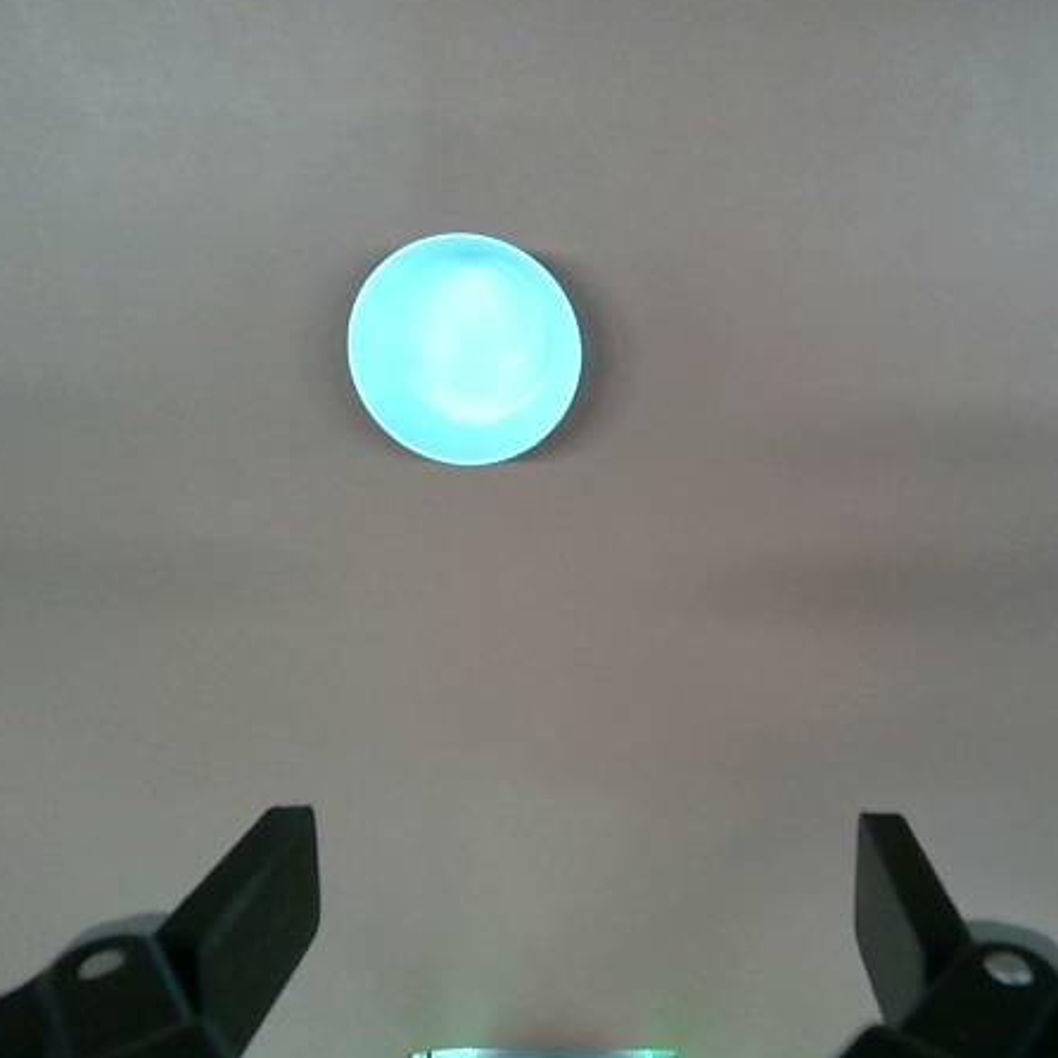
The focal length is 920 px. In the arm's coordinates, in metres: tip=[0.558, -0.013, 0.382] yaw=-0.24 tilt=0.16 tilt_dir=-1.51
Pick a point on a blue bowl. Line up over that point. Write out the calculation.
Blue bowl: at (463, 328)
Where the gripper would land: (598, 427)
Gap right in the picture ≈ -0.074 m
Gap up in the picture ≈ 0.057 m
Picture right, in the arm's axes = (cos(yaw), sin(yaw)) = (cos(-0.24), sin(-0.24)) = (0.971, -0.238)
Picture up, in the arm's axes = (-sin(yaw), cos(yaw)) = (0.238, 0.971)
Move = gap right × picture right + gap up × picture up = -0.074 × (0.971, -0.238) + 0.057 × (0.238, 0.971) = (-0.058, 0.073) m
New position = tip + move = (0.558, -0.013) + (-0.058, 0.073) = (0.500, 0.060) m
Distance to move = √((-0.058)² + 0.073²) = 0.093 m
Lined up before the move (within 0.02 m)? 0.093 ≥ 0.02, so no
